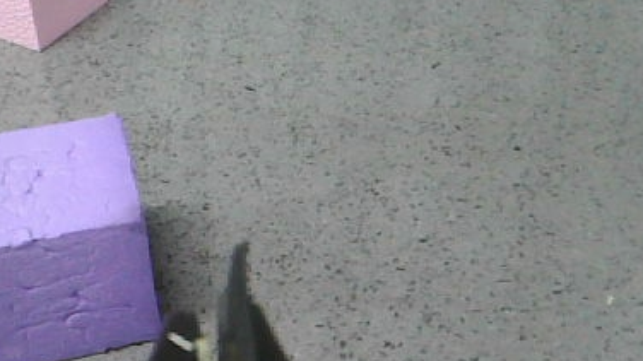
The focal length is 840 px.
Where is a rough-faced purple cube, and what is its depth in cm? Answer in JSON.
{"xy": [53, 238], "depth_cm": 26.0}
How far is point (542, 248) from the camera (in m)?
0.32
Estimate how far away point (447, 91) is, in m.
0.41
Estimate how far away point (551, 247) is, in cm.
32.1
